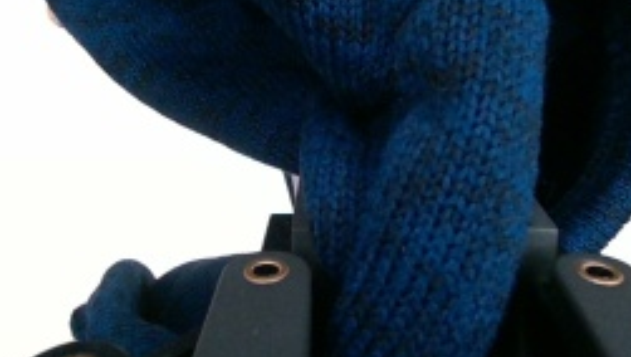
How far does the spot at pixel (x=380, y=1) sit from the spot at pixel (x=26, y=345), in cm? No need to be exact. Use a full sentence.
The distance of the spot at pixel (x=26, y=345) from the spot at pixel (x=380, y=1) is about 36 cm.

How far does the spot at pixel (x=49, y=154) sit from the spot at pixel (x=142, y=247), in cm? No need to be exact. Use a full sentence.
The distance of the spot at pixel (x=142, y=247) from the spot at pixel (x=49, y=154) is about 10 cm.

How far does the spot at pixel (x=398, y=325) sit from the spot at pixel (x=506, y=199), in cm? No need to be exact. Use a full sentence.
The distance of the spot at pixel (x=506, y=199) from the spot at pixel (x=398, y=325) is about 2 cm.

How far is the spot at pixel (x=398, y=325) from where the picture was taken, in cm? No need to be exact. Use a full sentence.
Along the camera's viewing axis, the spot at pixel (x=398, y=325) is 7 cm out.

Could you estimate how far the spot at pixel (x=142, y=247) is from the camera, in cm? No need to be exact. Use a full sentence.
The distance from the camera to the spot at pixel (x=142, y=247) is 38 cm.

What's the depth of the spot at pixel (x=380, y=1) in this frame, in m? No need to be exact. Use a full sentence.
The camera sees the spot at pixel (x=380, y=1) at a depth of 0.08 m.

